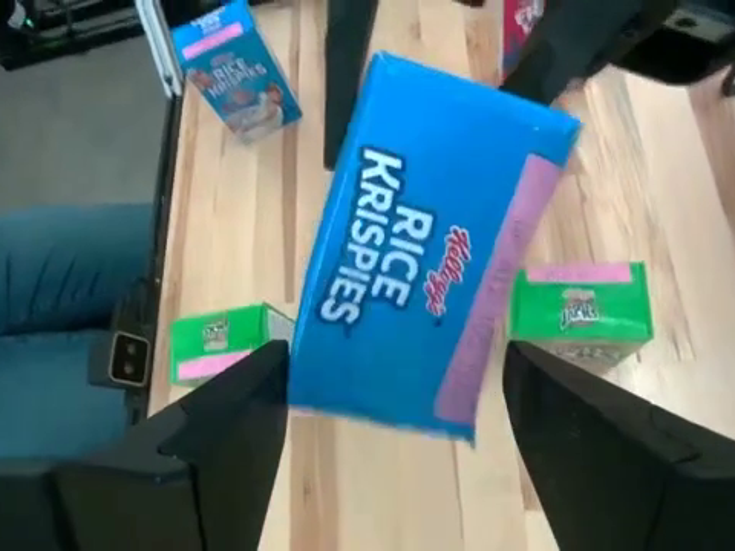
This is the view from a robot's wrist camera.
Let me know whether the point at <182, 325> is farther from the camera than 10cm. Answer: yes
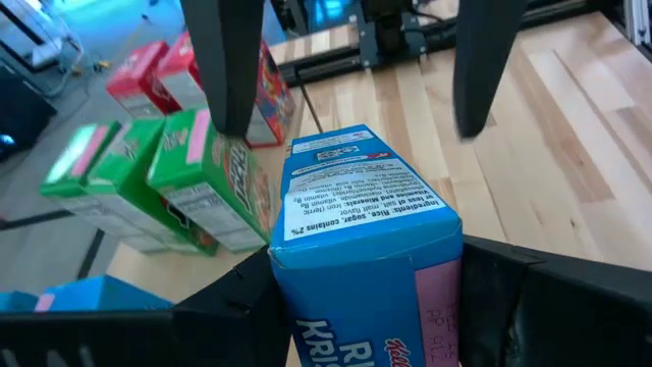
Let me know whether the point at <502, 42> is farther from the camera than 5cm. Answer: yes
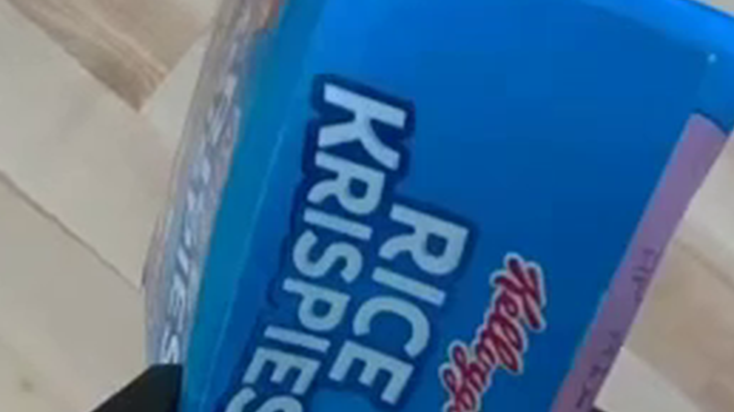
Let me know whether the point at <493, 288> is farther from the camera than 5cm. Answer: yes
